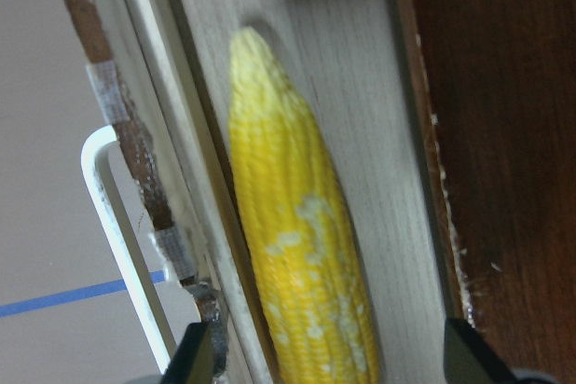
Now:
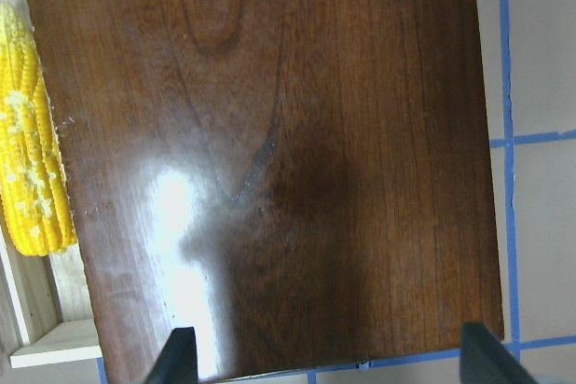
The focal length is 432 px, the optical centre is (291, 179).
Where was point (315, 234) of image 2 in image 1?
out of view
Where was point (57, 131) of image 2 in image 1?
[470, 290]
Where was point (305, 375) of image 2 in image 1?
out of view
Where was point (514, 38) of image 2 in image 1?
out of view
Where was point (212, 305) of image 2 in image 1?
out of view
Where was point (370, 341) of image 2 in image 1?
out of view
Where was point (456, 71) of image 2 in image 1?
out of view
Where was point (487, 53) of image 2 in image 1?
out of view
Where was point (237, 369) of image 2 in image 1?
out of view
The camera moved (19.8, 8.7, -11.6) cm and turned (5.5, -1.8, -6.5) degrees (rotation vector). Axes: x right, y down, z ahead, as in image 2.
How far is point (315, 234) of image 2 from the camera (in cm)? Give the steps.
Match in image 1: out of view, so can't triangulate
Depth by eye ≈ 26.8 cm
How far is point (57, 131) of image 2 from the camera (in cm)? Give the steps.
Match in image 1: (470, 290)
Lens distortion: small
Without the rotation = (470, 290) rotated by (-5.5, 1.8, 6.5) degrees = (475, 359)
Disparity in x = 475 − 57 = 418 px
Pixels from centre = 475 − 291 = 184 px
Depth = (focal length × move right − pixels from centre × move ahead) ÷ disparity = (432 × 19.8 − 184 × (-11.6)) ÷ 418 = (8553.6 − (-2134.4)) ÷ 418 = 10688 ÷ 418 = 25.6 cm
